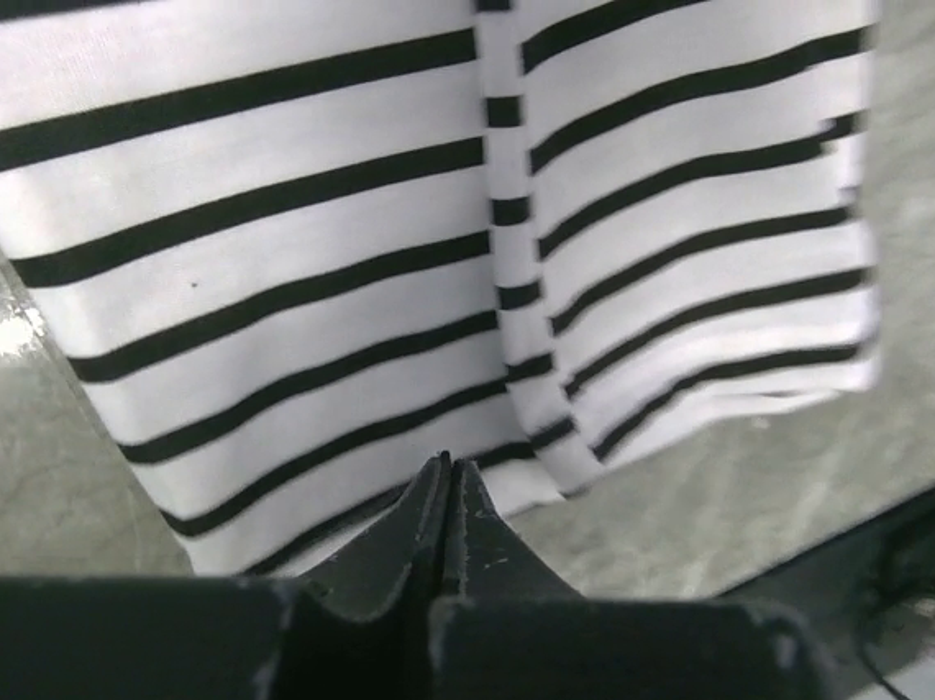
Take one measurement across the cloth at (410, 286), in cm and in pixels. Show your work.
Real span ≈ 19.5 cm
Endpoints: (27, 286), (871, 286)
Apparent span = 871 - 27 = 844 px
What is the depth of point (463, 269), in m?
0.146
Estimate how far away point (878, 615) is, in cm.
28.9
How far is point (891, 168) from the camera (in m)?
0.182
